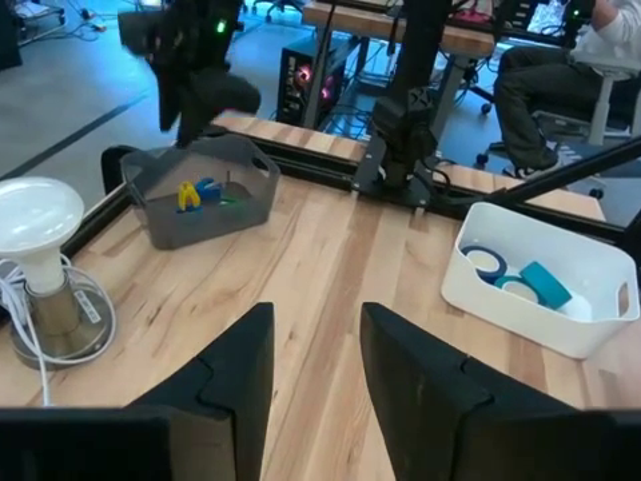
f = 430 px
<question>Along the approach direction, how far is the lamp at (20, 215) past the fingertips in inches? Round it. Leave out the unit.</question>
<answer>9</answer>
<question>Relative to my gripper, is the lamp at (20, 215) on the left or the right?</question>
<answer>left</answer>
